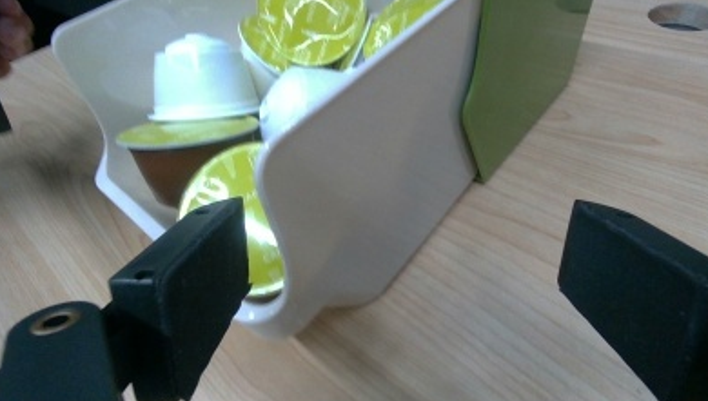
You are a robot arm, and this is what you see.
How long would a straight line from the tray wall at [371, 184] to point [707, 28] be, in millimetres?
358 millimeters
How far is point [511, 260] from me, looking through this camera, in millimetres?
186 millimeters
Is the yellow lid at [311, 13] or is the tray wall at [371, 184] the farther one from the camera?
the yellow lid
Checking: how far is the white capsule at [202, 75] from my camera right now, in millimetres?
174 millimeters
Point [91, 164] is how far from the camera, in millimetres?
291 millimeters
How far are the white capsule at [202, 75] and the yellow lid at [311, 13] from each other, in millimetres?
59 millimeters
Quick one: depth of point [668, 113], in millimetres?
237 millimeters
